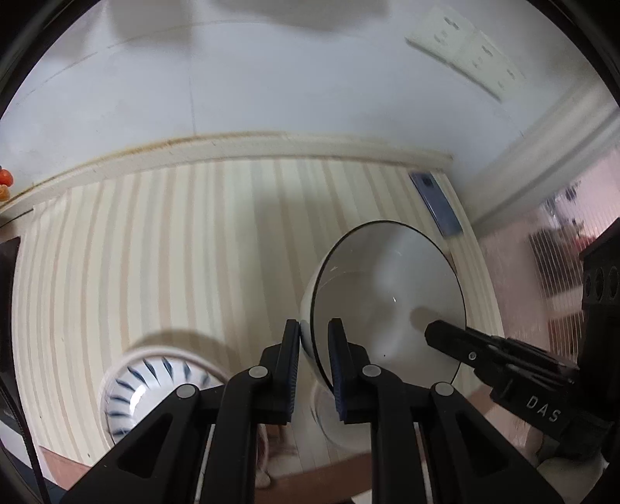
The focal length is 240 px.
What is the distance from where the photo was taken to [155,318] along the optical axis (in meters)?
0.241

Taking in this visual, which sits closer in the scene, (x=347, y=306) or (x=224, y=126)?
(x=347, y=306)

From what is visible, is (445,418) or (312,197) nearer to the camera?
(445,418)

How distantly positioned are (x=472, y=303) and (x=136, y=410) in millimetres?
564

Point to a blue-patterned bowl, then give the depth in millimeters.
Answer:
(155,379), 198 millimeters

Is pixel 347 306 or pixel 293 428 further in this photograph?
pixel 293 428

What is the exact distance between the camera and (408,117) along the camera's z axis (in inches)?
13.65

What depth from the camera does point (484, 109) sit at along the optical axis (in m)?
0.310

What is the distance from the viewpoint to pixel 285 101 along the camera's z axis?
287mm

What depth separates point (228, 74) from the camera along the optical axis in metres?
0.220

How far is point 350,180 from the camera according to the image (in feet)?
1.307

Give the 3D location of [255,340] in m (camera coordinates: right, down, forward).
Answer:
(-0.067, 0.092, 0.267)

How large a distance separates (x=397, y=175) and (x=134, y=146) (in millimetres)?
493

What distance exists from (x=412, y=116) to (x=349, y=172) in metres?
0.166

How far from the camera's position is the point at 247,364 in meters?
0.254

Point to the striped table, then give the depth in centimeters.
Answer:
[174,252], 27.7 centimeters

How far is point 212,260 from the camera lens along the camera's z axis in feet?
0.944

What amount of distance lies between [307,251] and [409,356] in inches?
8.26

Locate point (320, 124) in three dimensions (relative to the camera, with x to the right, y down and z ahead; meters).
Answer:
(0.015, -0.231, 0.346)
